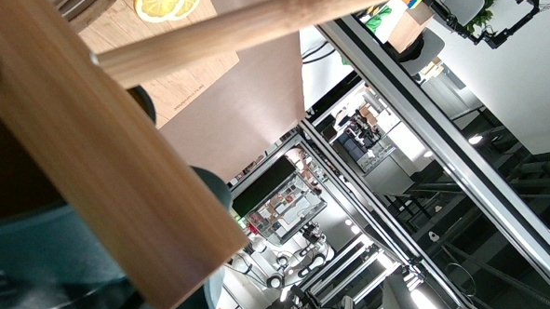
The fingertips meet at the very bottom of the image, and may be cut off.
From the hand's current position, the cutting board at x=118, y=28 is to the left.
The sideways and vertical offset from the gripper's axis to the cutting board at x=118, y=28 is 8 in left and 7 in up.
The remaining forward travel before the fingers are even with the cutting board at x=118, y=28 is 10 in.
